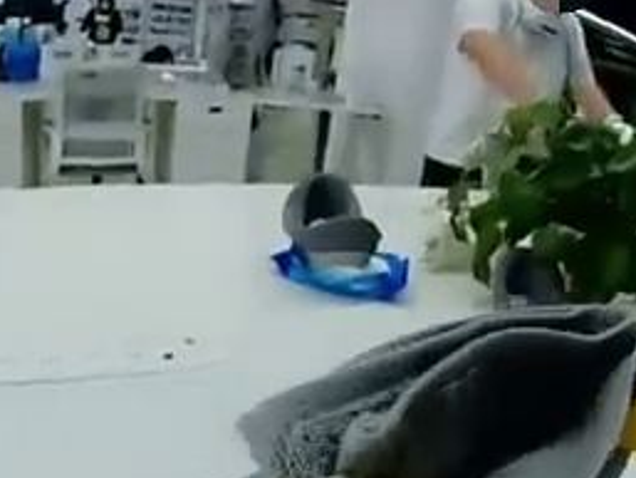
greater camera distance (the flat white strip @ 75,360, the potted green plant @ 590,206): potted green plant
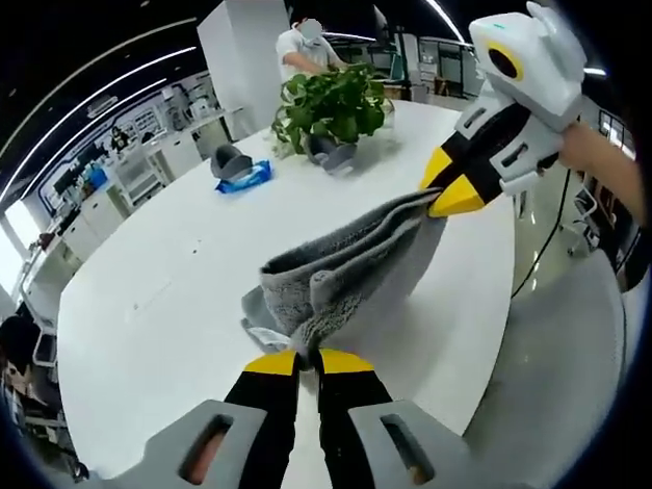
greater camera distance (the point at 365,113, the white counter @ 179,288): point at 365,113
